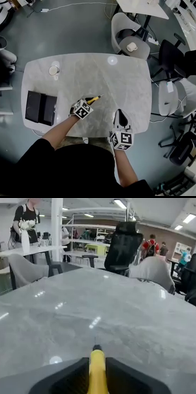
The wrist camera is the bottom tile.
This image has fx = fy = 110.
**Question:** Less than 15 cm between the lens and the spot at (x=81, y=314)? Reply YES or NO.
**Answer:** NO

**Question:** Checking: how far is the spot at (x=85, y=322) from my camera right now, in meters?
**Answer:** 0.246 m or so.

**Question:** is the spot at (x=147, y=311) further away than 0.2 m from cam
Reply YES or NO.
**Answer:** YES

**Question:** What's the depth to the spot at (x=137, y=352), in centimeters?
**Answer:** Close to 18.7 cm.

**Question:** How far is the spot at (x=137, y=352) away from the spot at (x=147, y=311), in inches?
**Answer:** ~6.1 in

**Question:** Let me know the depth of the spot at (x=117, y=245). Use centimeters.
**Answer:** Roughly 138.3 cm from the viewpoint.

